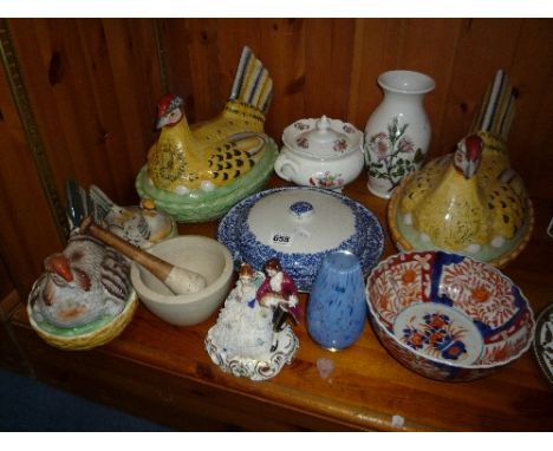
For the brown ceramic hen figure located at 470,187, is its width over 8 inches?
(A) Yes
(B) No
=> B
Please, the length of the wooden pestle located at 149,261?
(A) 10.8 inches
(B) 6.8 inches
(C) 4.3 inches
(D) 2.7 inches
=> B
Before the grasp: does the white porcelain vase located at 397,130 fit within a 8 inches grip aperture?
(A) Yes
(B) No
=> A
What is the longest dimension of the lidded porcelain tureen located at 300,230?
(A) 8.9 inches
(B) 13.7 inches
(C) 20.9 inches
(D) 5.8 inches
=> A
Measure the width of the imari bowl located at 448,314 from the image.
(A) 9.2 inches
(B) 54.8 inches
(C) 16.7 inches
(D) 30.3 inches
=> A
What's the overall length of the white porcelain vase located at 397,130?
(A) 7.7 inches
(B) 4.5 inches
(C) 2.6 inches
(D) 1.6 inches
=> A
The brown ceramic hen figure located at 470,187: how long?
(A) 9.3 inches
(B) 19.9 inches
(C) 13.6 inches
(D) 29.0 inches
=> A
